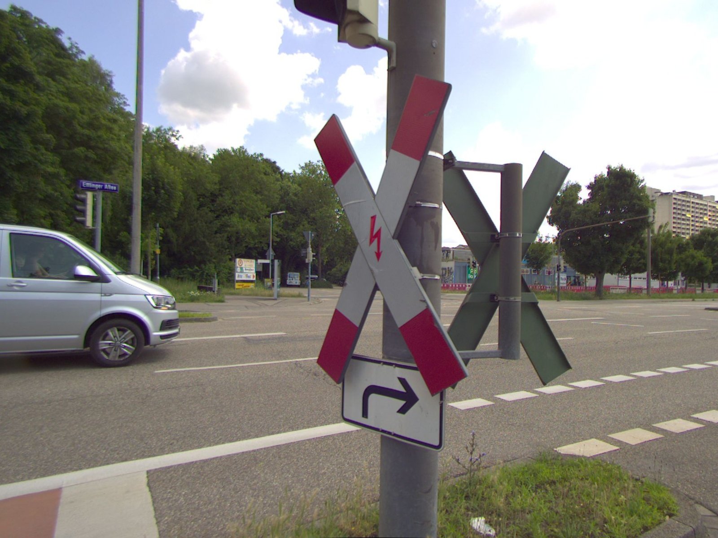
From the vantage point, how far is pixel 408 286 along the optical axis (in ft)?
5.81

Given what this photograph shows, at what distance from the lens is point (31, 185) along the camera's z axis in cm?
2505

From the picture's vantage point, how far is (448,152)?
2267 mm

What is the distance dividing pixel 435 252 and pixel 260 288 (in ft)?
104

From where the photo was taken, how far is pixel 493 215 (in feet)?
7.51

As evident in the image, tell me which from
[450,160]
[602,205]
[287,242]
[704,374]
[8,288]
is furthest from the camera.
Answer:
[287,242]

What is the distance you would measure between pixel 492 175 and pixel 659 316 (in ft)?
56.2

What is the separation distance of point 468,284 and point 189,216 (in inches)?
1668

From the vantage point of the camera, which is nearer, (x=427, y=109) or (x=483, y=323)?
(x=427, y=109)

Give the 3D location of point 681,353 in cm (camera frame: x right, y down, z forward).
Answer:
(612, 154, 812)

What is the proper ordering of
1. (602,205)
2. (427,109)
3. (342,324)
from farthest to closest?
1. (602,205)
2. (342,324)
3. (427,109)

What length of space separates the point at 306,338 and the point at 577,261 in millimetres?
39160

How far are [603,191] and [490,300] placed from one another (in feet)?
142

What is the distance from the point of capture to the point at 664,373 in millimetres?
6426

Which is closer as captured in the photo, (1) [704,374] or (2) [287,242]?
(1) [704,374]

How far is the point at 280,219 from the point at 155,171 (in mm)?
34330

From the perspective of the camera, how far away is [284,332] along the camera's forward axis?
9671mm

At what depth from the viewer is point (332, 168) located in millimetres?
2021

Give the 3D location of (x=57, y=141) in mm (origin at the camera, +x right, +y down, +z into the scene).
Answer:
(-15942, -6495, 24106)

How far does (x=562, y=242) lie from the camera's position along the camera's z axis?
4036 cm

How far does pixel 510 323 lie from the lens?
2134mm

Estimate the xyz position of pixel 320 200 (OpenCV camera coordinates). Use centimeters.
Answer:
(-514, -892, 5996)

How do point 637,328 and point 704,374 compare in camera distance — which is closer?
point 704,374
